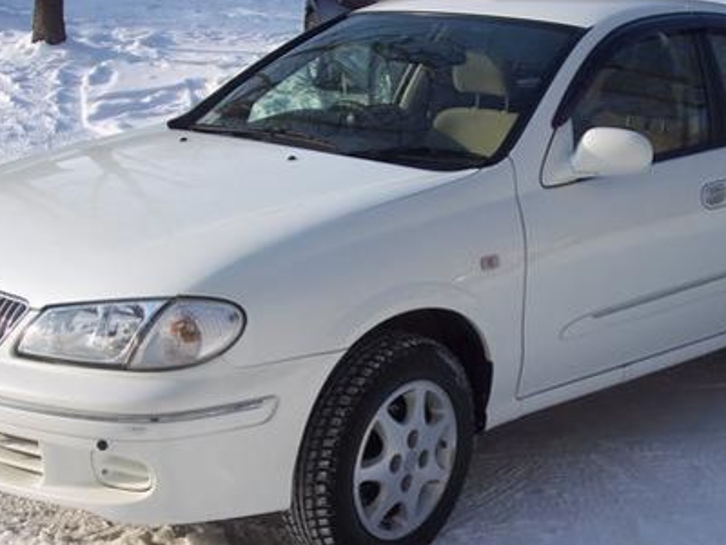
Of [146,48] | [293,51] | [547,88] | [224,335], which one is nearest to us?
[224,335]

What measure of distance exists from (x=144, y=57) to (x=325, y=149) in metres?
9.11

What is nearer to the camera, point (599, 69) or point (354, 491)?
point (354, 491)

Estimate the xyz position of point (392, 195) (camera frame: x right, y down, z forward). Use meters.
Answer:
(0.09, -0.22, 4.30)

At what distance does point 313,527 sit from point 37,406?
81cm

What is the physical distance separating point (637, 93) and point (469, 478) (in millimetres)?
1453

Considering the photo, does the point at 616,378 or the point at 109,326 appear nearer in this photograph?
the point at 109,326

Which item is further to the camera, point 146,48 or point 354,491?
point 146,48

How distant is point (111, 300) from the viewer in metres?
3.81

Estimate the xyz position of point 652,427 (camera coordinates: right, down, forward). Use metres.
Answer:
(1.08, 0.58, 5.50)

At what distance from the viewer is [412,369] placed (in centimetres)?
417

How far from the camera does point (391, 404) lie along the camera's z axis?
4.18 m

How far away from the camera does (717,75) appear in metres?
5.45

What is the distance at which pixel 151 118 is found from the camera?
11096 millimetres

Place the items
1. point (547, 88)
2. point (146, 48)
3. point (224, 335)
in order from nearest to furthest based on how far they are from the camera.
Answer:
1. point (224, 335)
2. point (547, 88)
3. point (146, 48)

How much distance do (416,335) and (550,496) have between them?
2.89 ft

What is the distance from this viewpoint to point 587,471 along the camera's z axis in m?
5.04

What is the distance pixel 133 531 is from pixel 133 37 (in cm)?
1099

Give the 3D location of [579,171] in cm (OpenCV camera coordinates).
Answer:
(69, -32, 466)

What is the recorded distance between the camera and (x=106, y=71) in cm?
1271

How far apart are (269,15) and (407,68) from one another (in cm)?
1518

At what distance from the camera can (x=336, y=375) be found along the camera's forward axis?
13.2 ft

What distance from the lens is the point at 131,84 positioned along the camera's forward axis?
12.3 metres
